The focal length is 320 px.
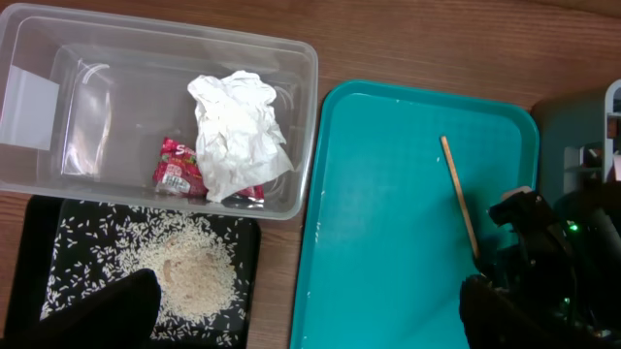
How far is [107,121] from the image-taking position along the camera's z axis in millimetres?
404

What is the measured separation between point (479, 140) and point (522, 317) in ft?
1.38

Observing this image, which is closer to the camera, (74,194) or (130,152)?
(74,194)

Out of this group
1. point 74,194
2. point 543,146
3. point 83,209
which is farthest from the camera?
point 543,146

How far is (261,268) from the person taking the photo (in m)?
0.41

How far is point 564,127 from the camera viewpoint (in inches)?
15.61

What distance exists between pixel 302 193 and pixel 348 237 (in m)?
0.12

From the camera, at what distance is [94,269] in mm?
393

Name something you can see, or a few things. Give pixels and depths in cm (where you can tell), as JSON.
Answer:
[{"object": "rice", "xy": [185, 267], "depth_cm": 40.0}, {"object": "clear tub", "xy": [291, 115]}, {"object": "black tray", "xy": [38, 241], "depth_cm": 38.4}, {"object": "white tissue", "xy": [238, 131], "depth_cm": 37.4}]

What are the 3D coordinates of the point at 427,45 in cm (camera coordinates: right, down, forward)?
(16.4, -18.6, 44.5)

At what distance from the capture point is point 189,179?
37.6 cm

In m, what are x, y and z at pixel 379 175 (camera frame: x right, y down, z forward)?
(0.092, 0.000, 0.426)

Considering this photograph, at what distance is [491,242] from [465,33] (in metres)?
0.30

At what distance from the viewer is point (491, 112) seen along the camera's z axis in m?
0.44

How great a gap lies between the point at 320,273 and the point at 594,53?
1.680ft

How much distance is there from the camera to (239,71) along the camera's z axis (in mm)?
404

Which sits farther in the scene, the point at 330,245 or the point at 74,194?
the point at 330,245

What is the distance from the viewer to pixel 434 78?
44.3cm
